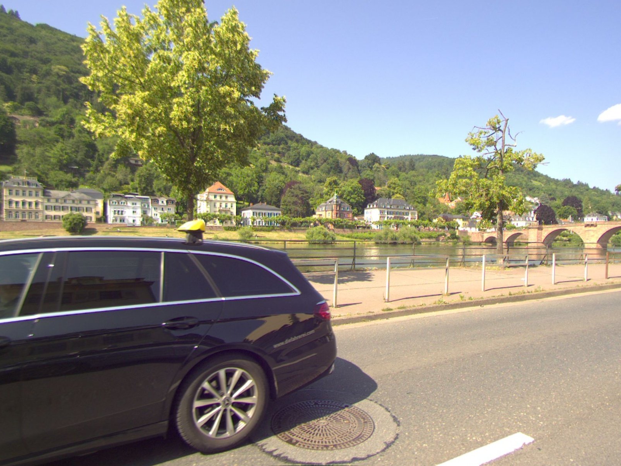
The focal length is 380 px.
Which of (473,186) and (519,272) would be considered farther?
(473,186)

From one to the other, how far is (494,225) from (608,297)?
630 centimetres

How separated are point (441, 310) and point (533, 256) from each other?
12578 mm

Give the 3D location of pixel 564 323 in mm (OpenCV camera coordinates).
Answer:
(4446, 1519, 6586)

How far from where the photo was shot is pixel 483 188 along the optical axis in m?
15.9

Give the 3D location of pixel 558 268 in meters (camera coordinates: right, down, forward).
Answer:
(9.82, 1.36, 14.89)

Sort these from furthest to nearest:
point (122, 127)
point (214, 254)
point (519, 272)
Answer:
point (519, 272) > point (122, 127) > point (214, 254)

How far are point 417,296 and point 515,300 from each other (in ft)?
9.38

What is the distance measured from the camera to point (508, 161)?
15.5m

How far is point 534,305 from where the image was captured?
841cm

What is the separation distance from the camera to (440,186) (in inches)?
677

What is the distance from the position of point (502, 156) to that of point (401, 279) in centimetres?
808

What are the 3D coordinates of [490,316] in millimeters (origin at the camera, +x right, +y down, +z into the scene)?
(3471, 1544, 7293)

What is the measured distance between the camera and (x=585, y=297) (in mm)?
9641

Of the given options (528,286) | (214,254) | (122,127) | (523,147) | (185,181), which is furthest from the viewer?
(523,147)

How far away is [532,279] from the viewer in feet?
38.8

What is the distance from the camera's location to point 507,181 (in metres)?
15.9

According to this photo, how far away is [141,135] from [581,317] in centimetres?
1054

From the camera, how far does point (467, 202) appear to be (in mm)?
17130

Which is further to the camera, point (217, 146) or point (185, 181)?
point (217, 146)

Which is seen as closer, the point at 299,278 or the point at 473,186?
the point at 299,278

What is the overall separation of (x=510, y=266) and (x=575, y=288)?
4126 mm

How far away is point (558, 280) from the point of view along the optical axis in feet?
38.7
